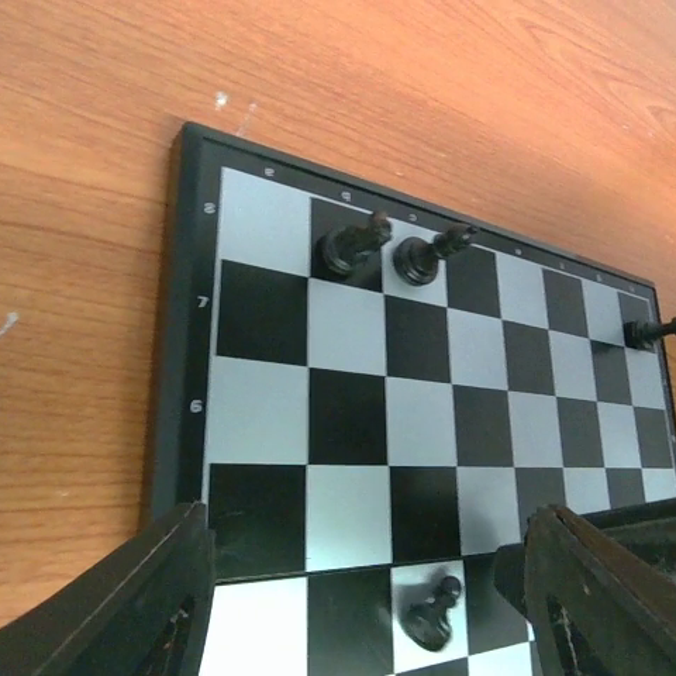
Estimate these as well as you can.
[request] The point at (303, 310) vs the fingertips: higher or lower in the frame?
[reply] In the frame, the point at (303, 310) appears higher than the fingertips.
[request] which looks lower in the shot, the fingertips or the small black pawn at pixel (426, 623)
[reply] In the shot, the small black pawn at pixel (426, 623) appears lower than the fingertips.
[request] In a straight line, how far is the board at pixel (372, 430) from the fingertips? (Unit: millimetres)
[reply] It measures 95 mm.
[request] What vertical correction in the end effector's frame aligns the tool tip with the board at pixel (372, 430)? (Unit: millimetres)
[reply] Go 37 mm down.
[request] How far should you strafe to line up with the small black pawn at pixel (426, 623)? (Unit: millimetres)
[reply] 19 mm to the right or so.
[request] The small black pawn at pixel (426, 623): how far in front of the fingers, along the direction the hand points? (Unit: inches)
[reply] The small black pawn at pixel (426, 623): 2.1 in.
